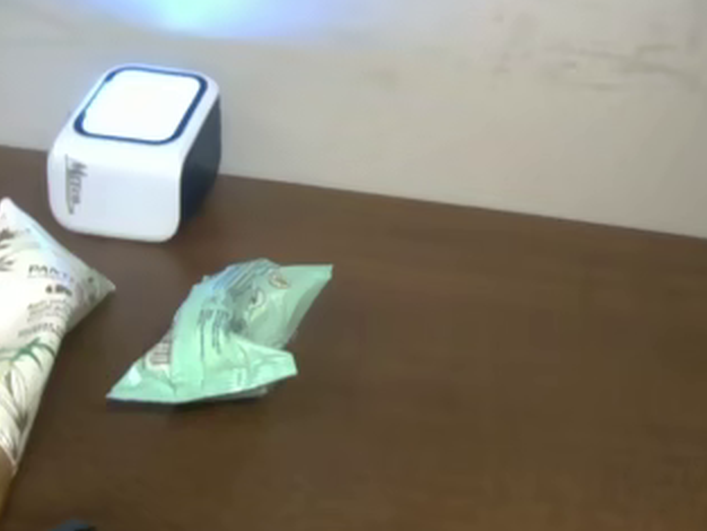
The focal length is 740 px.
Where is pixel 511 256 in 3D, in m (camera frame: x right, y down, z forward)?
(0.120, -0.007, 0.542)

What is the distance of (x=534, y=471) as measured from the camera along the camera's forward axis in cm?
34.4

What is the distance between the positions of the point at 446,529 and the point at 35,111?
524mm

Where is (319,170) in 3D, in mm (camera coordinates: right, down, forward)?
(-26, -80, 637)

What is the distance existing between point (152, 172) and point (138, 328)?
120 millimetres

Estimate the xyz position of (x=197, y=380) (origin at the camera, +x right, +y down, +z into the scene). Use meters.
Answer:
(-0.072, 0.055, 0.361)

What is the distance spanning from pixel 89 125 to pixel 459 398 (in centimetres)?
32.6

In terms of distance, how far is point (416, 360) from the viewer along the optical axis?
0.42 m

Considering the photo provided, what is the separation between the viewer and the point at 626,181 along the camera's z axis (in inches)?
22.93

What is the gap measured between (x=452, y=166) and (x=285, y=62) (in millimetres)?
156

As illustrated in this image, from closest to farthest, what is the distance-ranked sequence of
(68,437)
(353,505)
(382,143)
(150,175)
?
1. (353,505)
2. (68,437)
3. (150,175)
4. (382,143)

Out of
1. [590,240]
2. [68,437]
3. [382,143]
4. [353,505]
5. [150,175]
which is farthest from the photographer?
[382,143]

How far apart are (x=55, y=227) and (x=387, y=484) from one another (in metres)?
0.34

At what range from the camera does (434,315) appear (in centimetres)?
46.6

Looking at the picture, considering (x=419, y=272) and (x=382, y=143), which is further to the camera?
(x=382, y=143)

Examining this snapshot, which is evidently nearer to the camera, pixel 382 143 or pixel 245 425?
pixel 245 425

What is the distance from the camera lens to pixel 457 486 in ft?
1.10

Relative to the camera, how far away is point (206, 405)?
381mm

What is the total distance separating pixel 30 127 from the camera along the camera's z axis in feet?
2.20

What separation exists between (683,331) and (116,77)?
17.61 inches

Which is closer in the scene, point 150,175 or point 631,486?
point 631,486

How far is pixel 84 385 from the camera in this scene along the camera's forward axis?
0.39 metres

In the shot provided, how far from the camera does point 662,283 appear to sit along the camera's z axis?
0.52m
